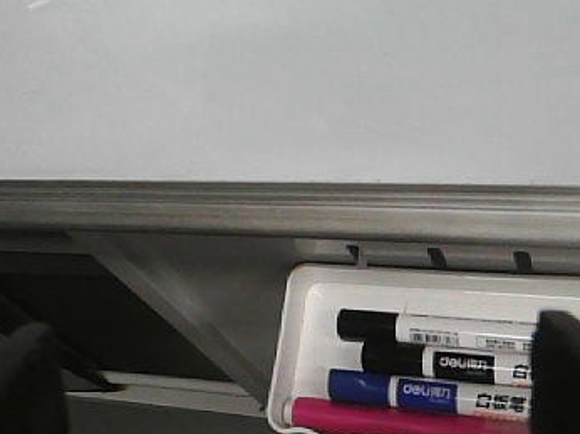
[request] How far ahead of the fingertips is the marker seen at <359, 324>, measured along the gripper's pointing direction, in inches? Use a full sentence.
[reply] The gripper's remaining advance to be level with the marker seen at <359, 324> is 10.0 in.
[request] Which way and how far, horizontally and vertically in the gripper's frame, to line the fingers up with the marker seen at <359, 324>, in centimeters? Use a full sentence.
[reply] Aligning the claw with the marker seen at <359, 324> in the end effector's frame takes 3.6 cm to the right and 15.2 cm down.
